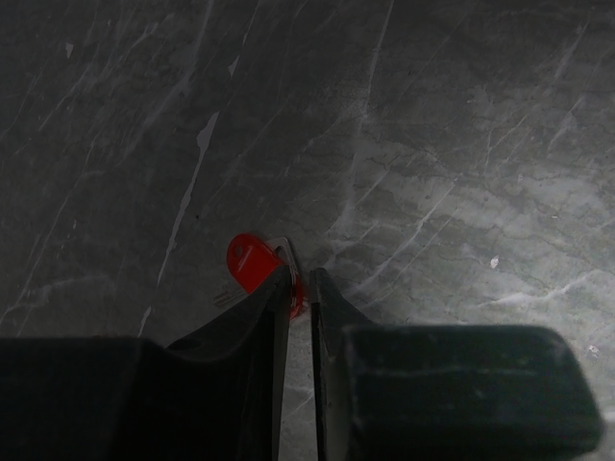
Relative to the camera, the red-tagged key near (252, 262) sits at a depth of 169 millimetres.
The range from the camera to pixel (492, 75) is 125 millimetres.
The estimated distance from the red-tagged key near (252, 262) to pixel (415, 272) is 73 millimetres.
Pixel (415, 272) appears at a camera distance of 134 millimetres.
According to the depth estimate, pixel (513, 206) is 119 millimetres from the camera.
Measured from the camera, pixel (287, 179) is 167 millimetres away.
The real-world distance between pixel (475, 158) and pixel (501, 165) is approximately 9 millimetres.
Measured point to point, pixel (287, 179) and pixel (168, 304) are 98 millimetres apart.
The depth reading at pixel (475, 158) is 126 millimetres.
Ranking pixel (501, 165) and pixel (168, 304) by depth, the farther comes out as pixel (168, 304).
